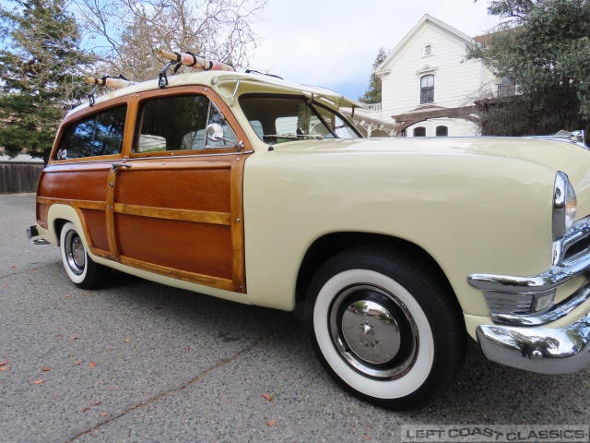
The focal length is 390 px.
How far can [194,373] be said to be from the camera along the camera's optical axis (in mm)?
2365

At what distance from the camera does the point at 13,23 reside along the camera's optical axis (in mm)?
14102

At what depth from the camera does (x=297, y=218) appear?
6.83 feet

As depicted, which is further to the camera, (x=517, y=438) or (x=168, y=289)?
(x=168, y=289)

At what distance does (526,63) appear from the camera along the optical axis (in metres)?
10.8

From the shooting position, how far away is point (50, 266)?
5113 millimetres

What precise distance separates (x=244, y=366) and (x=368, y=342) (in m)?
0.87

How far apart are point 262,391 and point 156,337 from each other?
1.11 m

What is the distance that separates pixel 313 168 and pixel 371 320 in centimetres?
83

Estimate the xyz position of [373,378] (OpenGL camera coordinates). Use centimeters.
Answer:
(40, -80, -198)

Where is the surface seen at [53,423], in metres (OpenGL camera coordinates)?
(-1.21, -1.01, -1.94)

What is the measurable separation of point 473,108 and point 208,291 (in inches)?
532

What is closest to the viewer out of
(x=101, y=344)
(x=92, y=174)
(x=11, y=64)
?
(x=101, y=344)

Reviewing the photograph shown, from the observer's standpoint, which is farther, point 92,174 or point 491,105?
point 491,105

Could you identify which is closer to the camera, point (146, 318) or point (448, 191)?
point (448, 191)

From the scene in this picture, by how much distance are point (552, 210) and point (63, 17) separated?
16353mm

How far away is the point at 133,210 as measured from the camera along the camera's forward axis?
2961 millimetres

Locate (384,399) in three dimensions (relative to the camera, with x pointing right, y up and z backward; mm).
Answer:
(446, -881, -1924)

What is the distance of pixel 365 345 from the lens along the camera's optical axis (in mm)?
1999

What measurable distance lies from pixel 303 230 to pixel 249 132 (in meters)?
0.81

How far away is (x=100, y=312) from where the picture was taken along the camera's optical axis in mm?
3404

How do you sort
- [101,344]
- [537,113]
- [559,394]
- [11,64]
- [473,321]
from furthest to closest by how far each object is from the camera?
[11,64], [537,113], [101,344], [559,394], [473,321]

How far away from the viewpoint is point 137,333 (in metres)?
2.95
